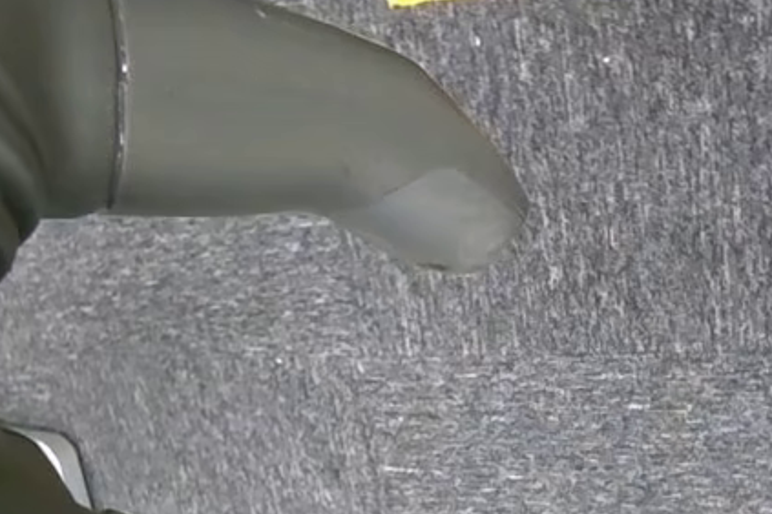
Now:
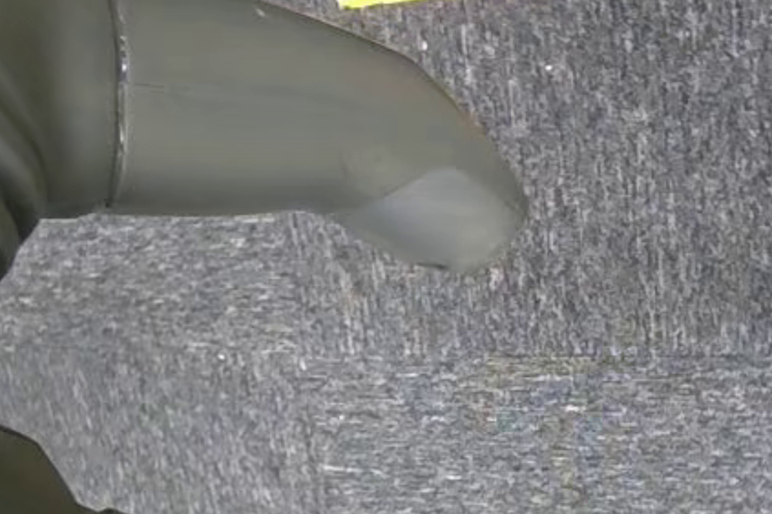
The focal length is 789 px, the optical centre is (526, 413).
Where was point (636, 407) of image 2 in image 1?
[701, 404]
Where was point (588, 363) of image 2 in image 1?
[651, 361]
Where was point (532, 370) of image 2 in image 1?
[593, 369]
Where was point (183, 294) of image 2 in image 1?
[240, 299]
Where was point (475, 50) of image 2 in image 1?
[529, 44]
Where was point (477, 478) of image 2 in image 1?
[539, 477]
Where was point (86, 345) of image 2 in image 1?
[146, 352]
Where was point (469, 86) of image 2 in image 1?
[524, 81]
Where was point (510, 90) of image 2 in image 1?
[566, 84]
